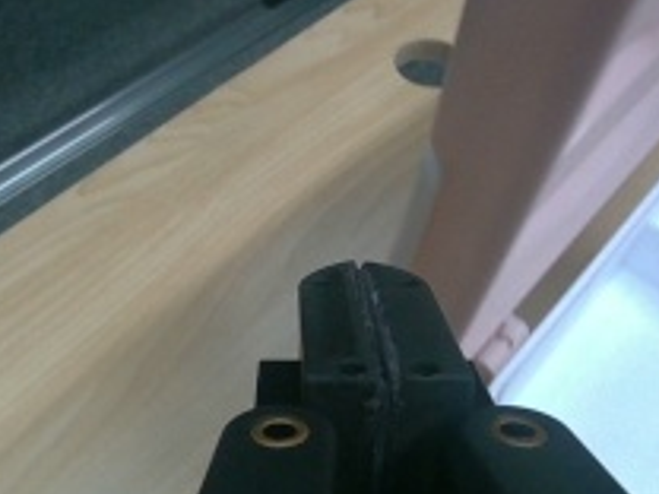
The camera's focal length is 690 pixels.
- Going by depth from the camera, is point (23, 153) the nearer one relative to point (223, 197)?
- no
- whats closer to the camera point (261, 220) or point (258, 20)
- point (261, 220)
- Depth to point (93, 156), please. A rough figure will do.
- around 1245 mm
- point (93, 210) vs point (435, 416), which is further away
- point (93, 210)
